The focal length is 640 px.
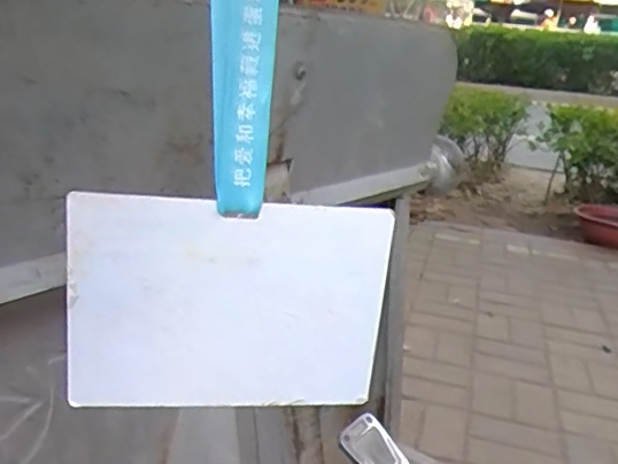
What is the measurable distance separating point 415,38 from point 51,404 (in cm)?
41.8

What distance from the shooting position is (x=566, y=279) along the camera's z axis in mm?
2183

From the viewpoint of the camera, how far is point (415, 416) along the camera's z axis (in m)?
1.33

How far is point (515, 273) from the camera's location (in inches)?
87.35

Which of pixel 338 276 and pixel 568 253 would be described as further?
pixel 568 253

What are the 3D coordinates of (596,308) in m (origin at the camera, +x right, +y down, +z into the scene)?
(0.902, 0.240, 2.011)

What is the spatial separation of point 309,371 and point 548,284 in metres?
2.01

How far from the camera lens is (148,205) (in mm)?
260

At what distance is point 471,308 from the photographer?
191.1cm

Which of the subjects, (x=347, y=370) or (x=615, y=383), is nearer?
(x=347, y=370)

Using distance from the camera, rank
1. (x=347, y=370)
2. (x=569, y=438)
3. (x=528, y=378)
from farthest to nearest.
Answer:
1. (x=528, y=378)
2. (x=569, y=438)
3. (x=347, y=370)

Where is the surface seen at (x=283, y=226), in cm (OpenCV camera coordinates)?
(-1.1, -0.2, 27.6)

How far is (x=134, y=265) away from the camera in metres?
0.27

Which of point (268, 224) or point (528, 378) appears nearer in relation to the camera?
point (268, 224)

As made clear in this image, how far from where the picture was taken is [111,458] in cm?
50.5

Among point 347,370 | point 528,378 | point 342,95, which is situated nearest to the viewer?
point 347,370

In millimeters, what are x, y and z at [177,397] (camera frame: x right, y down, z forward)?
(-60, 75, 291)

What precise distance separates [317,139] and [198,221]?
0.941 ft

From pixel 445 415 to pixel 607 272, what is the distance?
120.4 cm

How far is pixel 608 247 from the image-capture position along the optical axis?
265.7 centimetres

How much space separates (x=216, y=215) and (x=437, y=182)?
53.1 centimetres

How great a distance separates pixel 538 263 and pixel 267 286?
7.212ft

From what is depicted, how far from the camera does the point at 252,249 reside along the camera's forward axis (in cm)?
27.8
